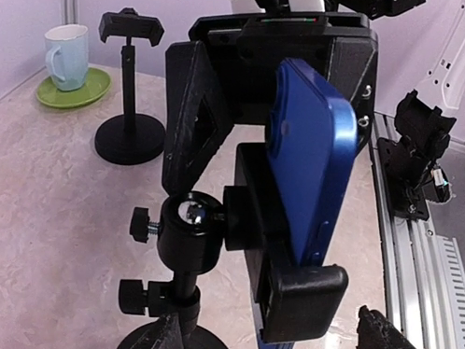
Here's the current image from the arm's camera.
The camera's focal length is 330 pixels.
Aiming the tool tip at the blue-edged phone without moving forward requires 0.011 m right and 0.057 m up.
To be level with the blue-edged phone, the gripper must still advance 0.015 m.
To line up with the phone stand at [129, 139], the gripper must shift left.
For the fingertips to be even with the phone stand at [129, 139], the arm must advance 0.367 m.
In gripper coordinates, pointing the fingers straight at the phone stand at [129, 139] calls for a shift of 0.201 m left and 0.079 m down.
